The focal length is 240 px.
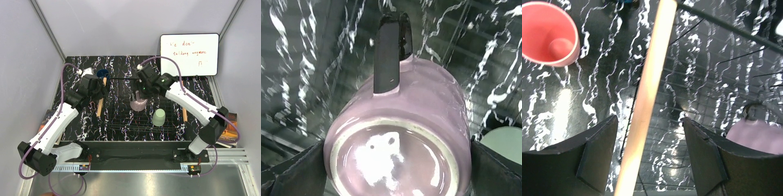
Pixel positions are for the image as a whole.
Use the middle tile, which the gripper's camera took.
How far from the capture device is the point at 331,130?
12.4cm

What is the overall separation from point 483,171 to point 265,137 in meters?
0.451

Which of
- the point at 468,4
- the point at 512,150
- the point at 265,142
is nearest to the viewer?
the point at 512,150

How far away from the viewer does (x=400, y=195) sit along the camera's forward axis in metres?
0.125

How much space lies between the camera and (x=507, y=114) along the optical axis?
31.3 cm

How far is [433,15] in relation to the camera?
31.1 centimetres

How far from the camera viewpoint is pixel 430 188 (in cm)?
11.9

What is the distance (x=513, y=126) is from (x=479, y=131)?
4.5 centimetres

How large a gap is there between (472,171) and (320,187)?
0.275 feet

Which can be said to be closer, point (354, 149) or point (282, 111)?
point (354, 149)

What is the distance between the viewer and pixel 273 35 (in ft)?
1.285

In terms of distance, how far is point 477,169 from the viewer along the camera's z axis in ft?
0.399

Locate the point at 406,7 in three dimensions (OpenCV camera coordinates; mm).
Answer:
(20, -119, 319)

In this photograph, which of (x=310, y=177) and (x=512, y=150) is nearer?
(x=310, y=177)

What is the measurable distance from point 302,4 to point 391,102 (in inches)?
12.34

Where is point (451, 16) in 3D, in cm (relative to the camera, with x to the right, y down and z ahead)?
(7.6, -10.3, 30.5)

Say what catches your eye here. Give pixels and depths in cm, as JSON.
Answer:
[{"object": "upturned mauve cup", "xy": [405, 179], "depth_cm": 12.0}]

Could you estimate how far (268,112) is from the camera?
0.437 metres
